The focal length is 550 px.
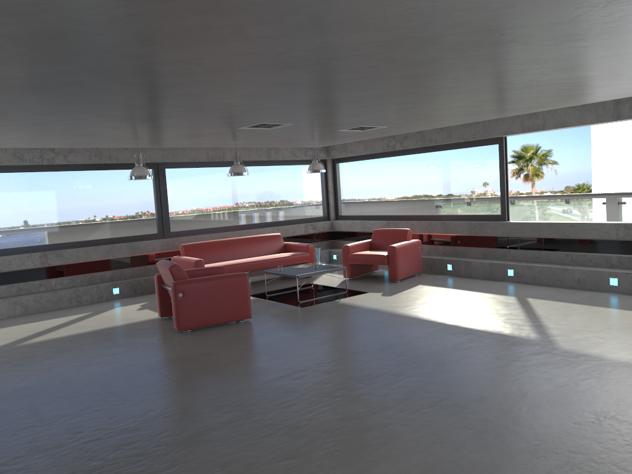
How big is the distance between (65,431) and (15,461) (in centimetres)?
47

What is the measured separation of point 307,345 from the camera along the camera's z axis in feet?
20.2

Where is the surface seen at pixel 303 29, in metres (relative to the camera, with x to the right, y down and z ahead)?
(-0.07, -1.18, 3.11)

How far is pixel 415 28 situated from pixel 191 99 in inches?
101

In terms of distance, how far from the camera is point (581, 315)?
6.69 m

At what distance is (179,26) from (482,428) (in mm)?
3228

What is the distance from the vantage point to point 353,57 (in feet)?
12.6

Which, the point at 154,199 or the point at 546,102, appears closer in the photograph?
the point at 546,102

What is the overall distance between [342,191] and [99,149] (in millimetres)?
5644

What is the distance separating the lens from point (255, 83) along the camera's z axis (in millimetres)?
4525

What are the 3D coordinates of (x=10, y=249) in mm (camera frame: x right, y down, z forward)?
(-5113, 202, 9169)

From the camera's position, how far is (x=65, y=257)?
378 inches

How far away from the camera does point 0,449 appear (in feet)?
13.0

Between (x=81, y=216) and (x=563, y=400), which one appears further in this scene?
(x=81, y=216)

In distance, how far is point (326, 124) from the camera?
25.3 feet

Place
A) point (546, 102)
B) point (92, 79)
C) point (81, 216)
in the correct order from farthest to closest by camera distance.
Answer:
point (81, 216) > point (546, 102) > point (92, 79)

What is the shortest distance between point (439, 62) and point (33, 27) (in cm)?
277

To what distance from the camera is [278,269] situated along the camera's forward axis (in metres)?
9.37

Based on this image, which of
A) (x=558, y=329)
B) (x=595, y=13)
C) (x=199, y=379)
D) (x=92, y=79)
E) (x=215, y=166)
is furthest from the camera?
(x=215, y=166)

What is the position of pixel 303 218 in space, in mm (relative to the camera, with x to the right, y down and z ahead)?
(-286, -447, 12989)

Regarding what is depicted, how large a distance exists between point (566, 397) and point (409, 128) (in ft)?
18.2

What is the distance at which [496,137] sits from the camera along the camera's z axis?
381 inches

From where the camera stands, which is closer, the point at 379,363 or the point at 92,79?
the point at 92,79
